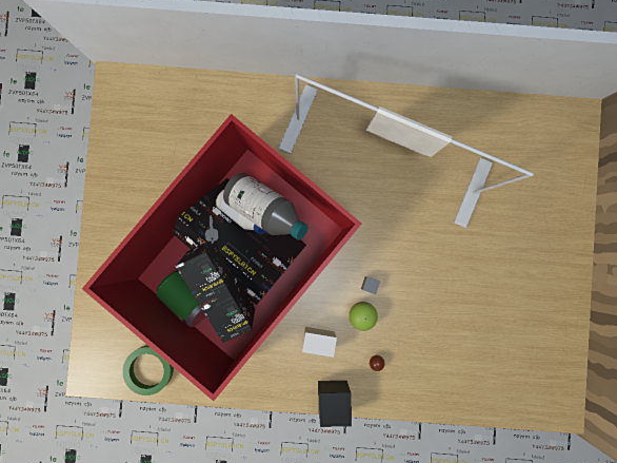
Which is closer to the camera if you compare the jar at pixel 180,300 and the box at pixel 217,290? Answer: That's the box.
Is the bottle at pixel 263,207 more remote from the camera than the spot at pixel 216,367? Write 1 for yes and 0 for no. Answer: 0
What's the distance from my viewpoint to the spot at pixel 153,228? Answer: Maybe 77.0 centimeters.
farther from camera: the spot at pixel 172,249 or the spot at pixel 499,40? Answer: The spot at pixel 172,249 is the farther one.
